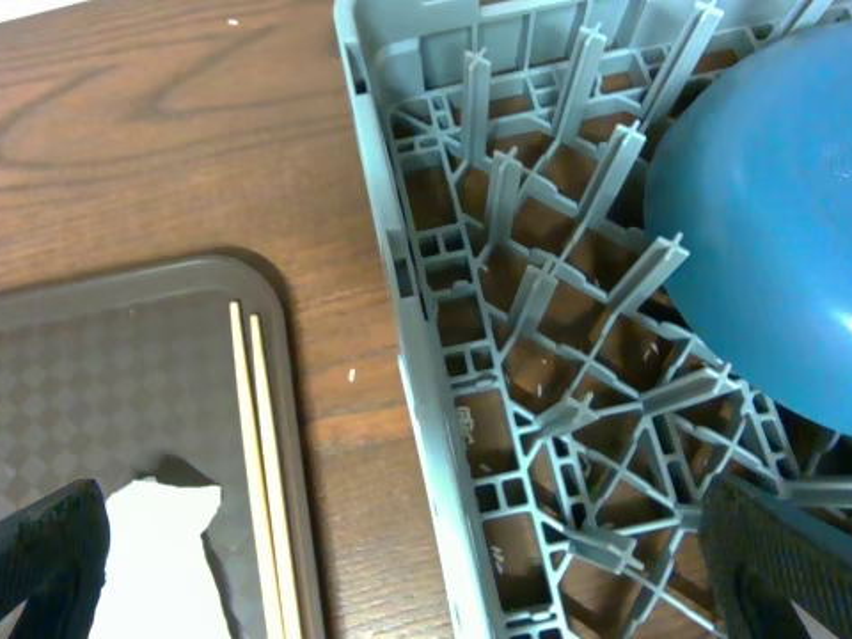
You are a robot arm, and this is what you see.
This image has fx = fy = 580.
- Could you estimate how far the blue plate seen at (813, 180) is from the fingertips of the gripper in inches? No need to be exact.
- Close to 9 in.
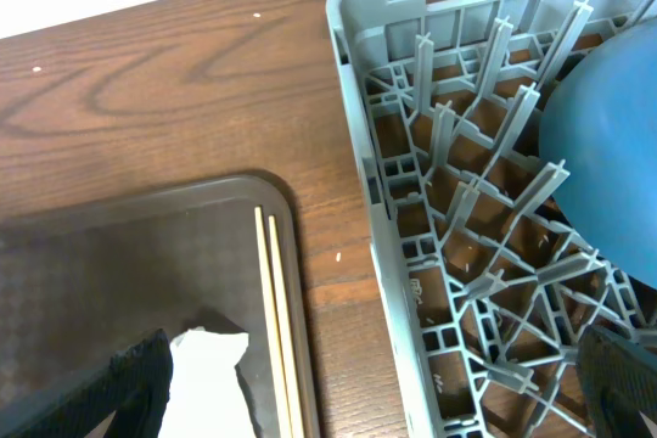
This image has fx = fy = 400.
- Could you estimate how far the blue plate seen at (655, 123) is from the fingertips of the gripper in inches? No need to be exact.
- Close to 9 in.
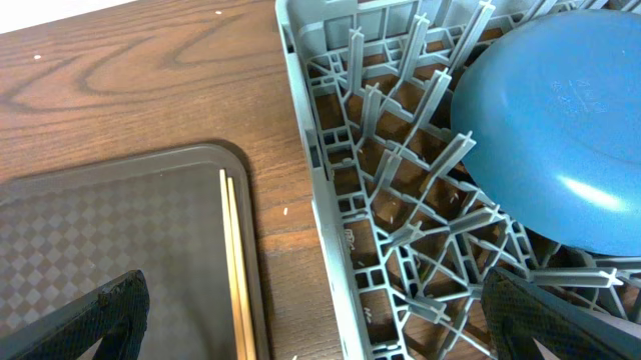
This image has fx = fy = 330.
- Could you estimate how far the blue plate seen at (546, 101) is from the fingertips of the gripper in inches? No need to be exact.
- Close to 9 in.
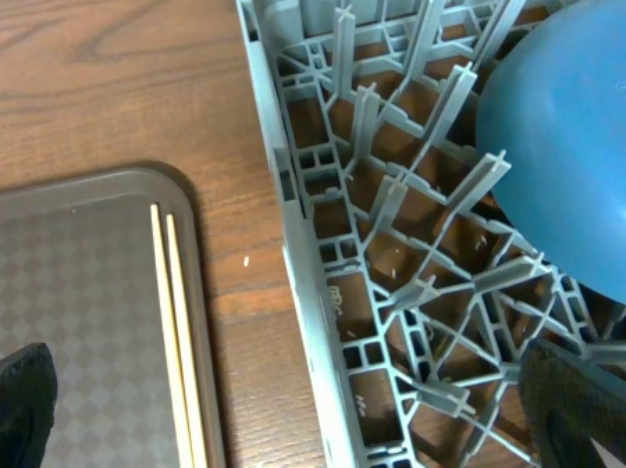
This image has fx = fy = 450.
- Could you estimate how far the blue plate seen at (608, 111) is from the fingertips of the gripper in inches? No need to be exact.
- Close to 9 in.
